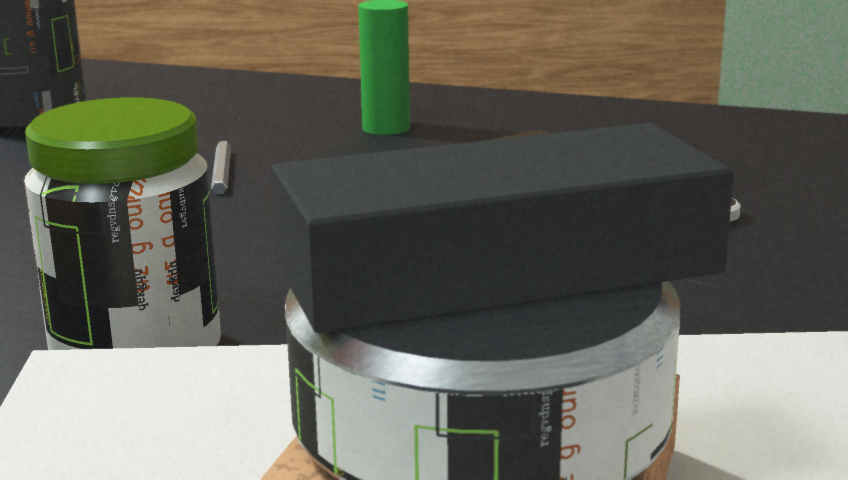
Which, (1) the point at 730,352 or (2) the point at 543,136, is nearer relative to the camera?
(2) the point at 543,136

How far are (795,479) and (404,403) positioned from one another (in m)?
0.114

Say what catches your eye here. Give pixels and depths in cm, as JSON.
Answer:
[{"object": "jar", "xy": [122, 226], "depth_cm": 42.5}, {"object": "cylinder", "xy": [384, 66], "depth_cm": 72.4}]

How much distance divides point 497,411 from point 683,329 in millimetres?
276

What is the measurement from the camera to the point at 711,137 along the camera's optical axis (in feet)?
2.383

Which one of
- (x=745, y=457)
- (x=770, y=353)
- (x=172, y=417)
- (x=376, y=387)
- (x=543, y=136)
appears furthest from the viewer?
(x=770, y=353)

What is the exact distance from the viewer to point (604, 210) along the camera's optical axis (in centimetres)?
25.3

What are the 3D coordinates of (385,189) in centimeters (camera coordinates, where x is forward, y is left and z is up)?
(25.0, 0.8, 1.0)

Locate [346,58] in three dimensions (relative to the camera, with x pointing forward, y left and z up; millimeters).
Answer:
(3106, 194, 455)

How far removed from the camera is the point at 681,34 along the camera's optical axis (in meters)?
3.157

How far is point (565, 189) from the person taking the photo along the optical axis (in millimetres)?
249

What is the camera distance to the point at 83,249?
1.402 feet

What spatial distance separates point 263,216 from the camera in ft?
2.017

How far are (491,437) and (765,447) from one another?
106 mm

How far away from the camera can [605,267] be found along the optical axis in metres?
0.258

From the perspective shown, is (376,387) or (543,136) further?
(543,136)

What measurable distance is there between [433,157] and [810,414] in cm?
13.0

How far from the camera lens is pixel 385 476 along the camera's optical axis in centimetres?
24.3
